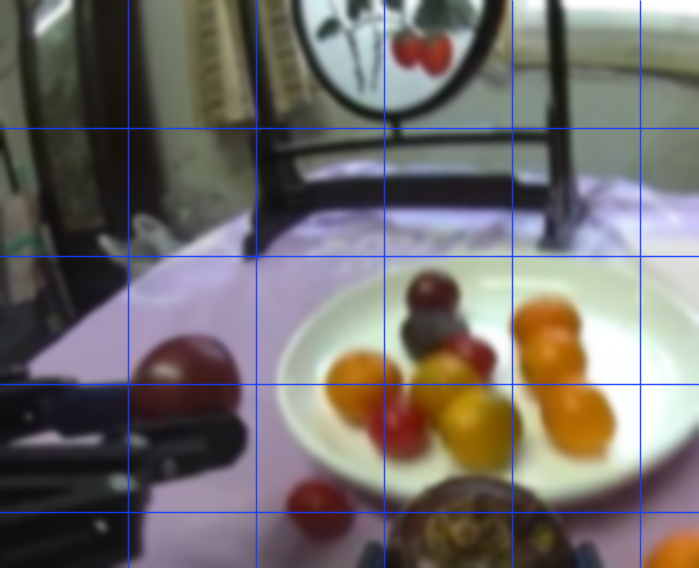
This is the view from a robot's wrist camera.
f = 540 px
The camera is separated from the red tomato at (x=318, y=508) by 9.1 inches.
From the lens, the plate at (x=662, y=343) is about 11.5 inches away.
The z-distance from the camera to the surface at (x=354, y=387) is 11.2 inches.
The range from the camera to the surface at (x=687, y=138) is 35.6 inches.
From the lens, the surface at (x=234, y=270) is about 23.5 inches away.
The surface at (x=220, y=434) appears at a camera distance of 6.6 inches.
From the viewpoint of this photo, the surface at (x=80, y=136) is 60.5 inches away.
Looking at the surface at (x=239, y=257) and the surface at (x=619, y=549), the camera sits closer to the surface at (x=619, y=549).
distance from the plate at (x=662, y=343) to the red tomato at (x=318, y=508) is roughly 9.1 inches
